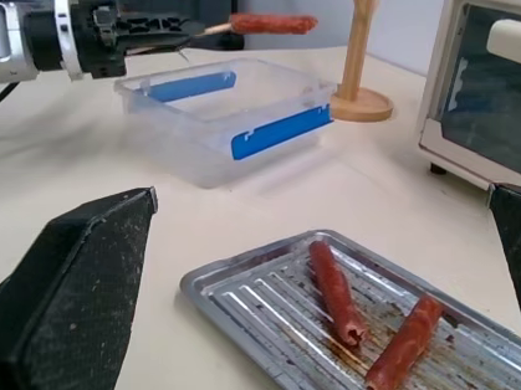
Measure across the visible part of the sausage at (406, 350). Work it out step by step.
Physical span ≈ 1.5 cm
Edges: (392, 340), (417, 358)
Span in pixels = sqrt((417 - 392)^2 + (358 - 340)^2) = 31 px
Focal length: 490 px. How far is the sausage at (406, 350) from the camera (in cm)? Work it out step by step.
Distance = focal length * physical span / span in pixels = 490 * 1.5 / 31 = 23.7 cm
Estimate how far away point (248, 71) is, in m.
0.582
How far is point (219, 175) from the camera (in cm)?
42.0
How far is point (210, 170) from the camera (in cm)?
41.5
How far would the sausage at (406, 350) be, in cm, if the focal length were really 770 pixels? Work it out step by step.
Distance = focal length * physical span / span in pixels = 770 * 1.5 / 31 = 37.3 cm
